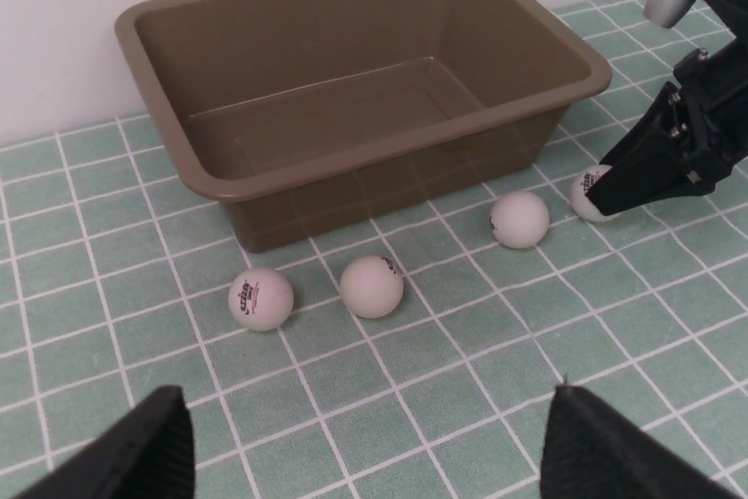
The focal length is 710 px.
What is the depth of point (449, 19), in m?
0.63
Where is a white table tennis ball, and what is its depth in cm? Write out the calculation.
Location: (369, 279)
Endpoints: (349, 264), (394, 309)
Span in the image = sqrt((394 - 349)**2 + (309 - 264)**2) = 64 px
True span ~ 3.9 cm
Distance = focal length * true span / span in the image = 710 * 3.9 / 64 = 43.3 cm
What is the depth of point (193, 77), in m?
0.57
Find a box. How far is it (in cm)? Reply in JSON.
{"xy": [355, 88], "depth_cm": 62.0}
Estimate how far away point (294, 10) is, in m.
0.57
